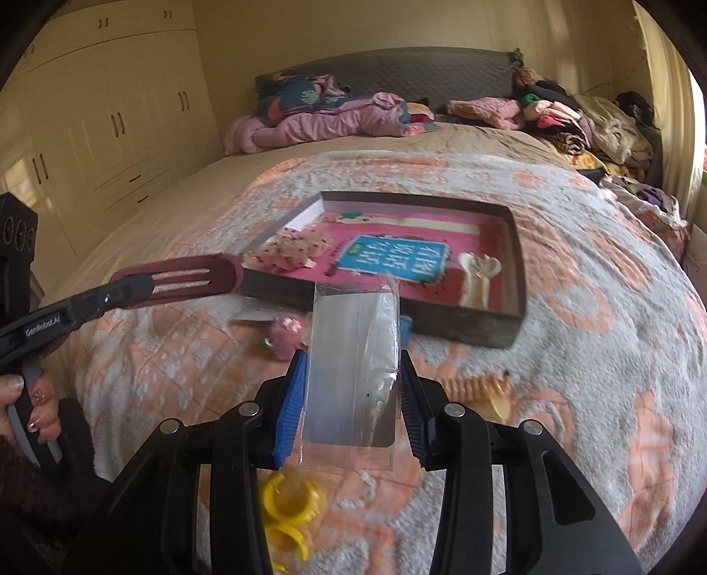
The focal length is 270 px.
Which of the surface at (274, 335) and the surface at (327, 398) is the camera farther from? the surface at (274, 335)
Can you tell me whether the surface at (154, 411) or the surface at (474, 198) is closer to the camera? the surface at (154, 411)
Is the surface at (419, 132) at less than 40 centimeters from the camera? no
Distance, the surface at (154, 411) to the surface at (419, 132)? approx. 136.1 centimeters
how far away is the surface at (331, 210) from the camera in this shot approx. 44.1 centimeters
